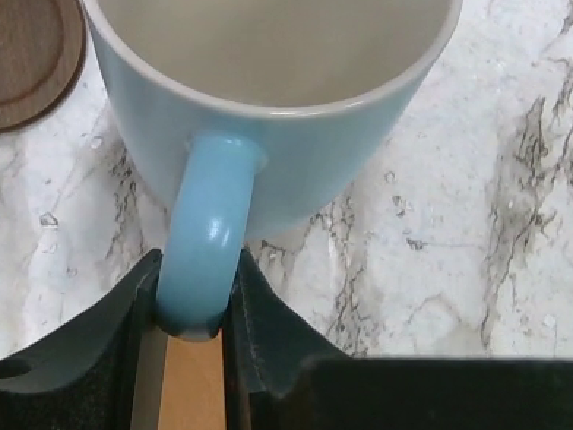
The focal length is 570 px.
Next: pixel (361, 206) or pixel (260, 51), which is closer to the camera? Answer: pixel (260, 51)
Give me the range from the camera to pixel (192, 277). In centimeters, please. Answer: 10.2 centimeters
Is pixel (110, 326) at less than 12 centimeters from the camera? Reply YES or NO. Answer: YES
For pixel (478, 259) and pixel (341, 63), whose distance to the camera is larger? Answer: pixel (478, 259)
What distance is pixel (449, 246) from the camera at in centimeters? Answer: 30.2 centimeters
